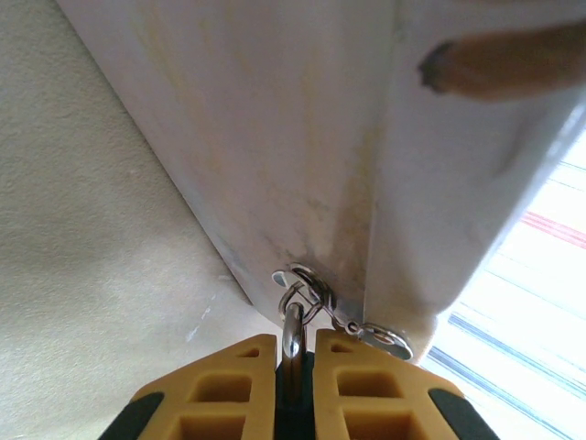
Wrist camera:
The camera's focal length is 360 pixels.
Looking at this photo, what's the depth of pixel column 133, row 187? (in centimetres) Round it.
10

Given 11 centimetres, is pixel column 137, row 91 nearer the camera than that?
Yes.

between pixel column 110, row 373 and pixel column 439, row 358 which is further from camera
pixel column 439, row 358

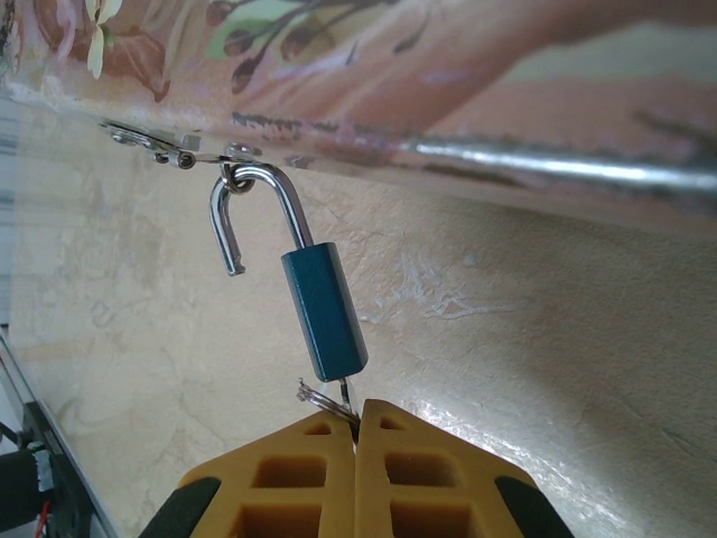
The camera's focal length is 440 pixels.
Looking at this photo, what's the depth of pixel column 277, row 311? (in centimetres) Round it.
18

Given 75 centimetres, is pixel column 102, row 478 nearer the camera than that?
Yes.

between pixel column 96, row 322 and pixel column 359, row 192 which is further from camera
pixel column 96, row 322

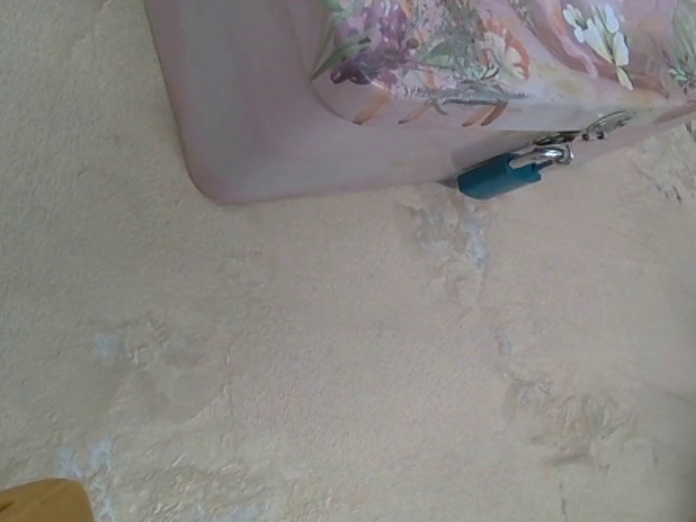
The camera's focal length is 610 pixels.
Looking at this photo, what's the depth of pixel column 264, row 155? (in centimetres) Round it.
17

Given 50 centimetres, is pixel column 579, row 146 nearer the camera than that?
Yes.

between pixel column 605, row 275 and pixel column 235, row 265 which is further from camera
pixel column 605, row 275

